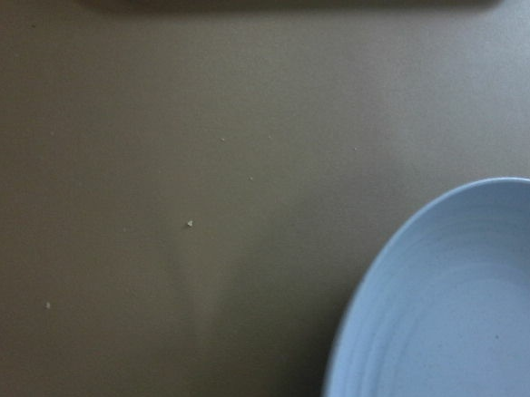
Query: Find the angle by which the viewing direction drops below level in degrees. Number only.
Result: 69
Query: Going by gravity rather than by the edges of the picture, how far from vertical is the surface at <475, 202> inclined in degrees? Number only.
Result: 55
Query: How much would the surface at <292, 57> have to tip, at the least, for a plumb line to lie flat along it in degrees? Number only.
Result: 90
